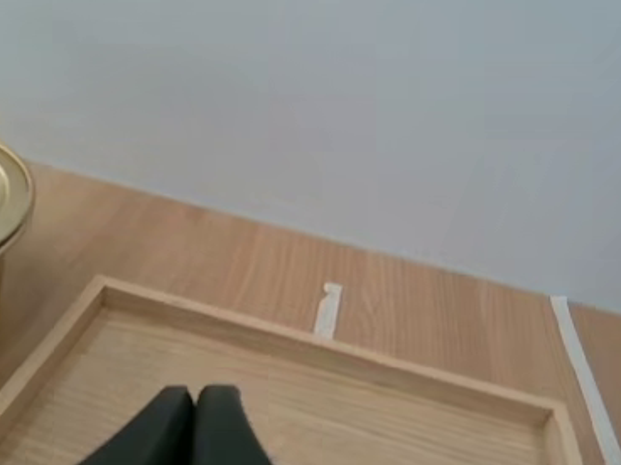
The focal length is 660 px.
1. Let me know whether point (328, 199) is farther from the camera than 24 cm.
yes
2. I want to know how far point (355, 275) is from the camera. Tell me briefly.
From the lens, point (355, 275) is about 45.5 cm away.
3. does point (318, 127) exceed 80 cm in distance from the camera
no
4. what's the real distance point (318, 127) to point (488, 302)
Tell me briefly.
From point (318, 127) to point (488, 302) it is 17.0 cm.
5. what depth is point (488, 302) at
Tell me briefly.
The camera depth at point (488, 302) is 46.1 cm.
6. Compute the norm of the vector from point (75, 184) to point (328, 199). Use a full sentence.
A string stretched from point (75, 184) to point (328, 199) would measure 18.9 cm.
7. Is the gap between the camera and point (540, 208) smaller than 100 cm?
yes
